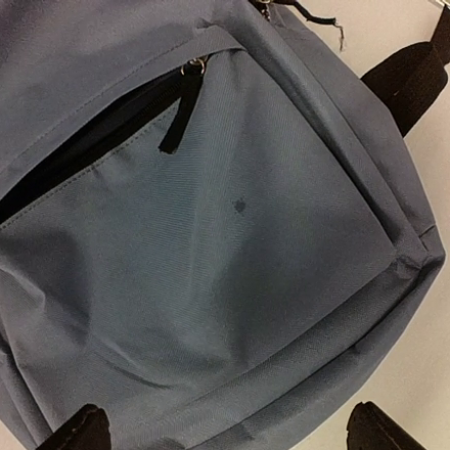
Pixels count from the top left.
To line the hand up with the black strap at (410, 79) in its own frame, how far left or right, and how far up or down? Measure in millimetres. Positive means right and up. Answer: (135, 102)
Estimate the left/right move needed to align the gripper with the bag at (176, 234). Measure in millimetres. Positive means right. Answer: -31
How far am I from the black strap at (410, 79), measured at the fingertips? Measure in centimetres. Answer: 26.1
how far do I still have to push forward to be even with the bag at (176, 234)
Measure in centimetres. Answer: 10.6
